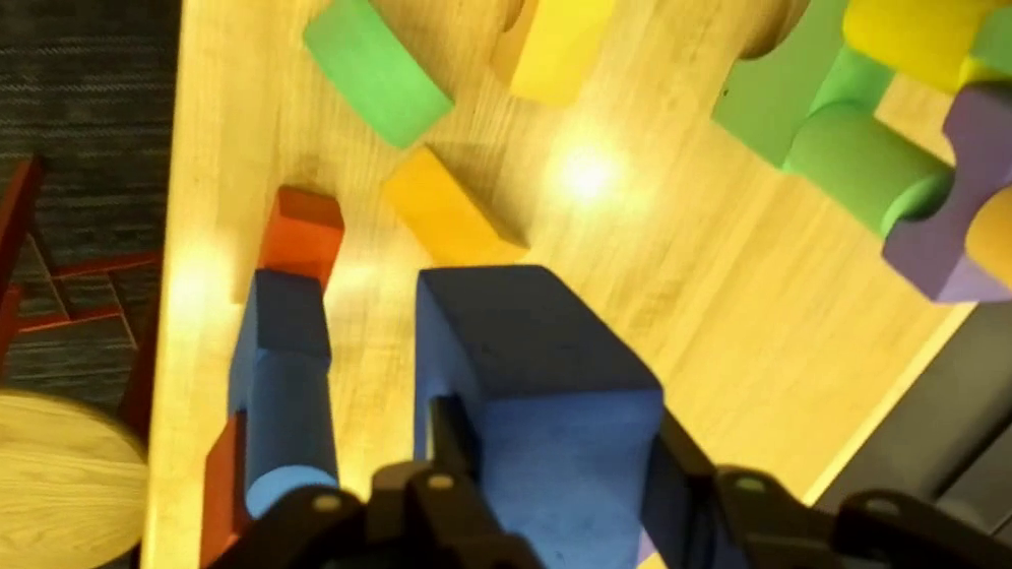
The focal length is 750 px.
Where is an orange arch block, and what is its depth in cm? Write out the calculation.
Pixel: (306, 222)
Edge pixels: (291, 273), (316, 193)
Apparent span = sqrt((316 - 291)^2 + (273 - 193)^2) = 84 px
Actual span ≈ 4.8 cm
Distance = focal length * actual span / apparent span = 750 * 4.8 / 84 = 42.9 cm
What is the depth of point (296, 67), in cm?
38.0
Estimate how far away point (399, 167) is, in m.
0.420
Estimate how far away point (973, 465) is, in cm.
249.4
